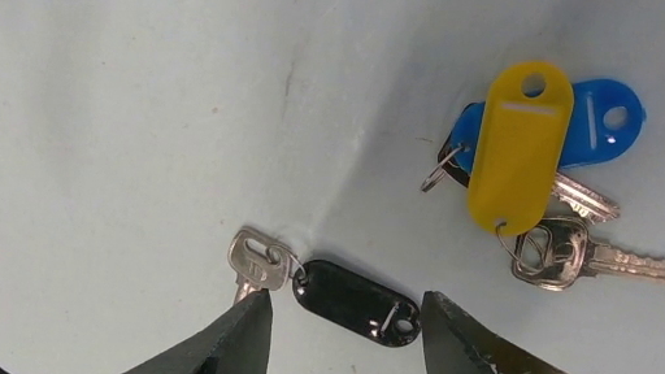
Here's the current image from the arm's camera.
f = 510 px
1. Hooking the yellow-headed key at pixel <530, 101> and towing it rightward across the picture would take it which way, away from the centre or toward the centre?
away from the centre
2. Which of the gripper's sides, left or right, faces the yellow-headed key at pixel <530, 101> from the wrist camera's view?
right
